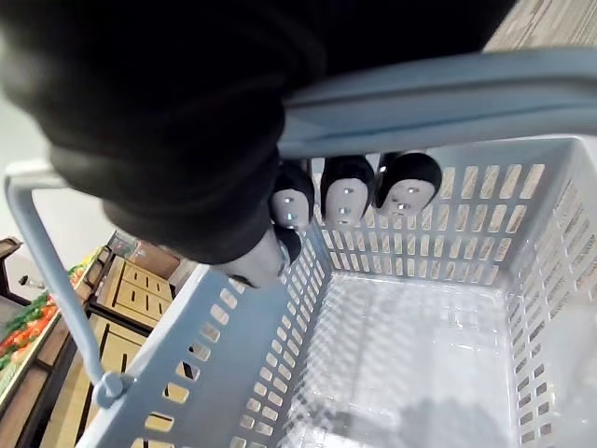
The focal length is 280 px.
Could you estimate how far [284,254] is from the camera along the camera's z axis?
0.102 metres

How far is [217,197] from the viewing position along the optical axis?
57 millimetres

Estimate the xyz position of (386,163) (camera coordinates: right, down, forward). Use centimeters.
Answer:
(3.1, -2.3, 9.0)

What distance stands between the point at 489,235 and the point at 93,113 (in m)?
0.289

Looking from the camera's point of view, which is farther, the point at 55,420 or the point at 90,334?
the point at 55,420

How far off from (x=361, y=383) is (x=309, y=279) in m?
0.117

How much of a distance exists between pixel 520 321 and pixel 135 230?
293mm

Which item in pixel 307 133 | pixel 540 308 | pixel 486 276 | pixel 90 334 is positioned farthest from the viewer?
pixel 486 276

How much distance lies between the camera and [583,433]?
0.122 m

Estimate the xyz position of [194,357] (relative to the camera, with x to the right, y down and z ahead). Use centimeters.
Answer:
(-6.2, 7.8, 18.0)

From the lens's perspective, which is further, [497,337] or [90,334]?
[497,337]

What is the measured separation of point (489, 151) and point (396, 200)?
16.5 cm

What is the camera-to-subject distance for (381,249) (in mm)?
319

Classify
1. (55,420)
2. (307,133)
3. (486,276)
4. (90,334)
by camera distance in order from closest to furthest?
(307,133) < (90,334) < (486,276) < (55,420)

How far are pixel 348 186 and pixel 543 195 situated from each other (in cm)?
19.9

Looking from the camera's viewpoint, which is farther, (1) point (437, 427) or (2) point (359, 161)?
(1) point (437, 427)

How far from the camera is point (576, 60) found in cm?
4.7

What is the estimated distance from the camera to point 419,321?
29.5cm

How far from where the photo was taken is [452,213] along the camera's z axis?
247 millimetres

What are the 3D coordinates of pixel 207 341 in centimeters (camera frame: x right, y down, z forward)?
(-5.7, 7.2, 19.1)

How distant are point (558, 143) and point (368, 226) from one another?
163 millimetres

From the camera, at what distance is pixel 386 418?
0.265 metres

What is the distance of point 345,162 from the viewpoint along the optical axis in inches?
3.14
